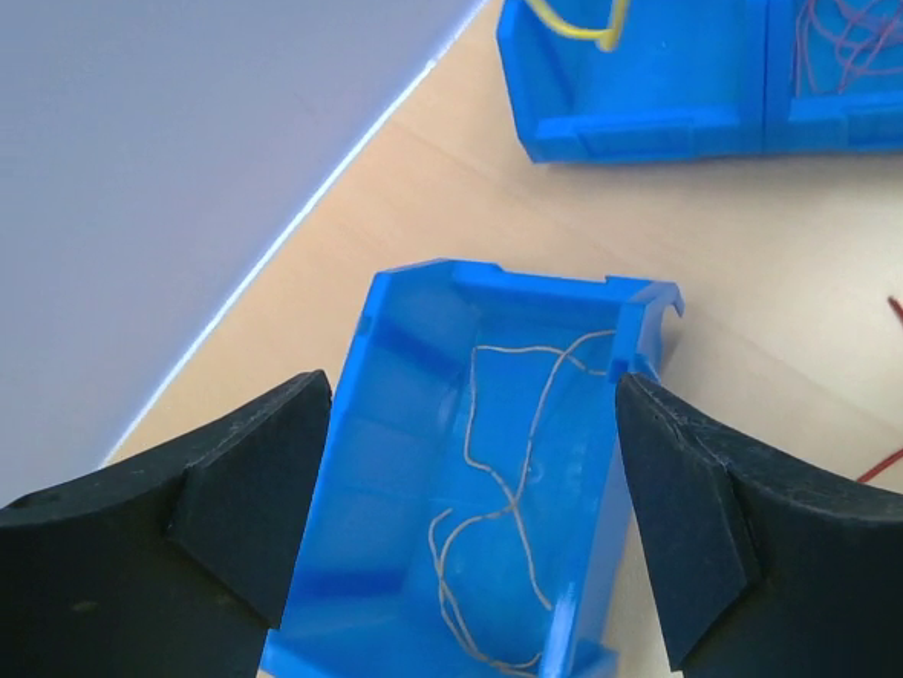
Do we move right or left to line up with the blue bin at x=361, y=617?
left
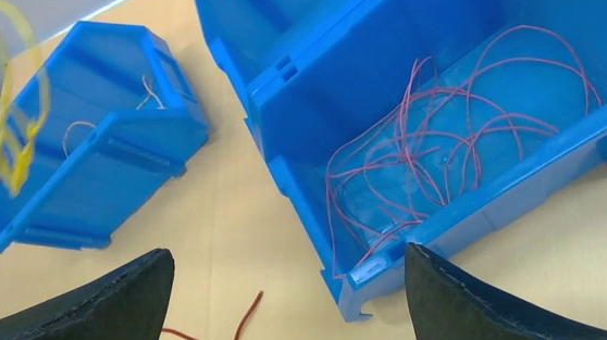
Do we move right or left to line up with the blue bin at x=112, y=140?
left
